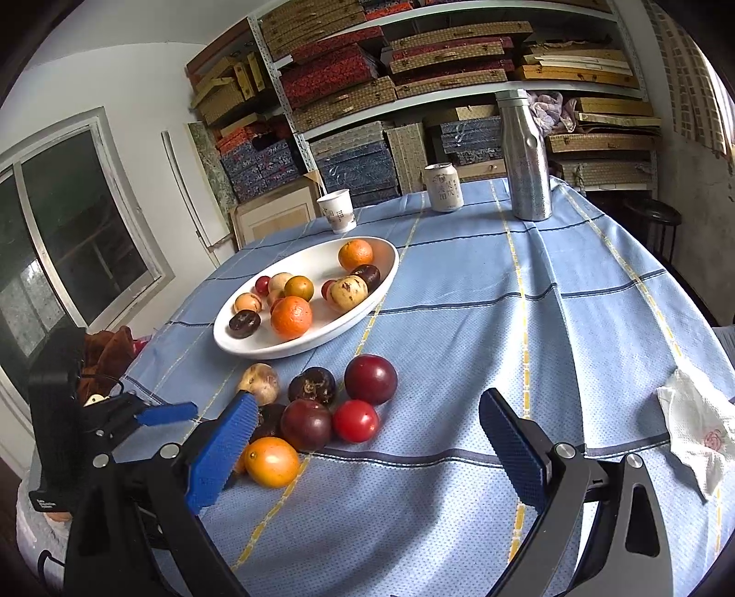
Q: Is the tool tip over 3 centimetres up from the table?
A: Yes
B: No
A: A: Yes
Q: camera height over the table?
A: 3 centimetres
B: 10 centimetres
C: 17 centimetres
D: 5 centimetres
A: C: 17 centimetres
